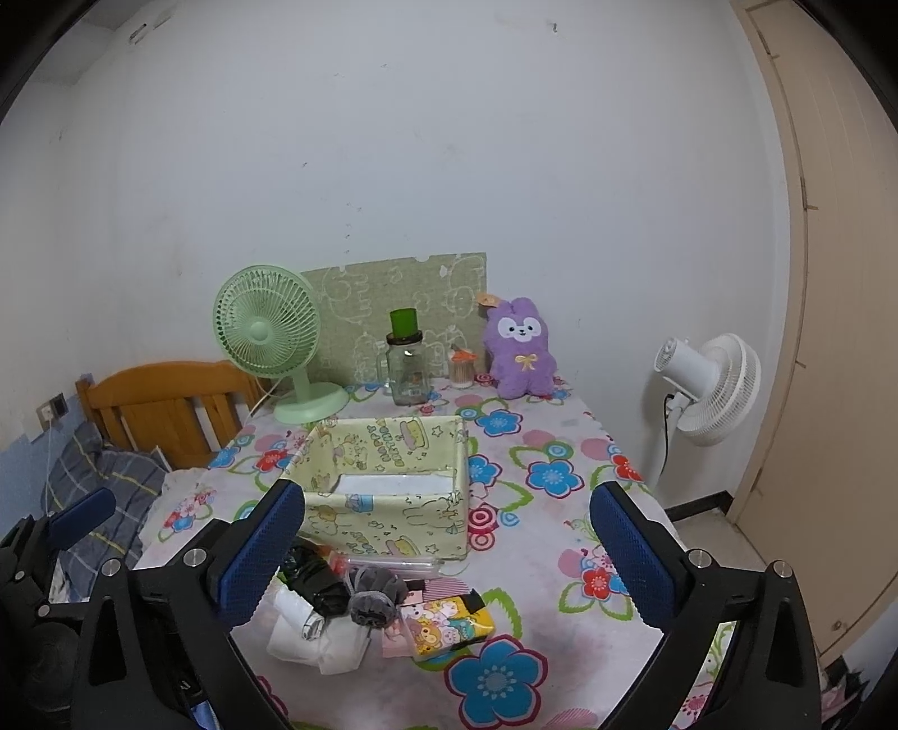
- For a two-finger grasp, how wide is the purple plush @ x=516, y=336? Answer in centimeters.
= 11.8
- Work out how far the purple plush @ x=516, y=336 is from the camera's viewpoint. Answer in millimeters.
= 684
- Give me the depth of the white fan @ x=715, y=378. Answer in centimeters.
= 62.4
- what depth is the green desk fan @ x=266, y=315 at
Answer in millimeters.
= 526
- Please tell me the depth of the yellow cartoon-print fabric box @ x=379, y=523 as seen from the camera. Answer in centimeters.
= 31.7
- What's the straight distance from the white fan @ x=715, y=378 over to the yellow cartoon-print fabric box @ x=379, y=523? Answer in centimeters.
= 77.1
